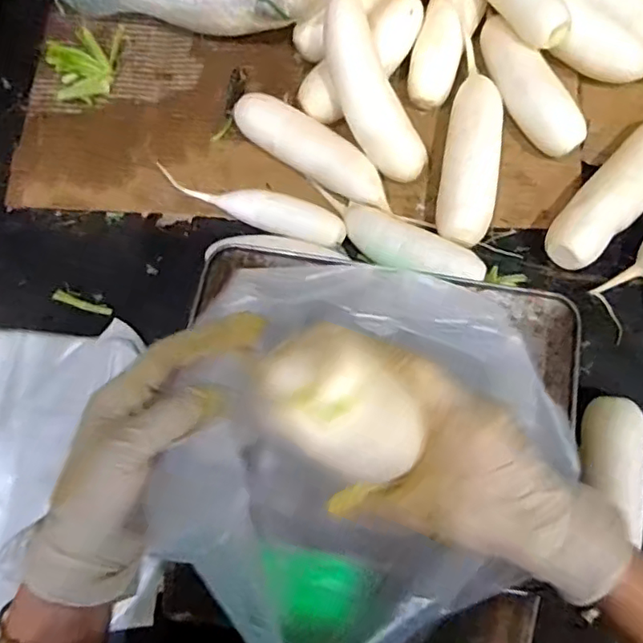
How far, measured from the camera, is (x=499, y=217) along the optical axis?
61.8 cm

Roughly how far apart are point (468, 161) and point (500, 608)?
408 millimetres

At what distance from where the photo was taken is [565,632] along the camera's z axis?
51.0 cm

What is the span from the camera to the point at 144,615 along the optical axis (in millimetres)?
539

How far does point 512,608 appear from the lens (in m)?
0.472

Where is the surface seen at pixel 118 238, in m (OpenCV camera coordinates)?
(-0.217, -0.091, 0.645)

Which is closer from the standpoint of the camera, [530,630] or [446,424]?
[446,424]

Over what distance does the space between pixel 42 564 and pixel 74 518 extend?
0.087ft

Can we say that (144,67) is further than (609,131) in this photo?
Yes

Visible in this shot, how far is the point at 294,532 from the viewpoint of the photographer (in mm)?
459

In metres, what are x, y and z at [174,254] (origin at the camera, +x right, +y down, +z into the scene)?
(-0.156, -0.073, 0.639)

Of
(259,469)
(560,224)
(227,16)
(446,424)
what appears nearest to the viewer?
(446,424)

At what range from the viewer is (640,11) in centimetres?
60.2

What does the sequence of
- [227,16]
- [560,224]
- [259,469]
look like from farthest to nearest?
[227,16]
[560,224]
[259,469]

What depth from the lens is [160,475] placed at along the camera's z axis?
0.322 m

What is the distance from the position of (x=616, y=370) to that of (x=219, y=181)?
0.464 metres

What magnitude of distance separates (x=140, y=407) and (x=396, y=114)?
40.1 centimetres

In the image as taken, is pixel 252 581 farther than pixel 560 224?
No

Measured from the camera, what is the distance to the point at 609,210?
0.549 m

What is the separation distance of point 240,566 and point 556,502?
0.611 feet

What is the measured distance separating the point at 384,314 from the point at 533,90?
0.362 meters

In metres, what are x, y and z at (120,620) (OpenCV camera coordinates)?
(-0.172, 0.259, 0.536)

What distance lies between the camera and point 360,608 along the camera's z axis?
1.298 feet
